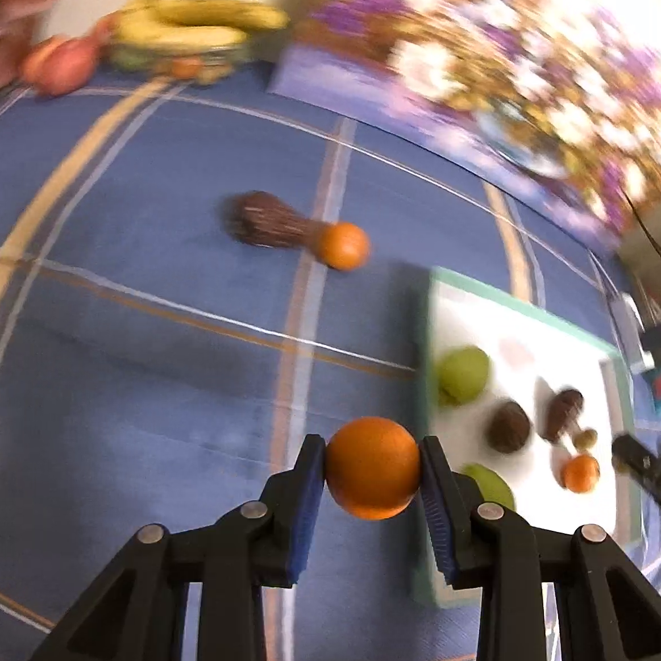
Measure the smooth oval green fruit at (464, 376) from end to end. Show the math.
True size ≈ 3.6 cm
Endpoints: (464, 346), (464, 403)
Size in the image = 403 - 346 = 57 px
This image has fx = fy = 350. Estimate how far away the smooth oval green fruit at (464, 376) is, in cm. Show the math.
Distance from the camera = focal length * true size / size in the image = 350 * 3.6 / 57 = 22.1 cm
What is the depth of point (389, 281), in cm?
25.6
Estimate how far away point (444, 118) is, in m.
0.334
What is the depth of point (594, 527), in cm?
6.4
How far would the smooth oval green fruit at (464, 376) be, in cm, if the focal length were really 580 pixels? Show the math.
Distance from the camera = focal length * true size / size in the image = 580 * 3.6 / 57 = 36.6 cm
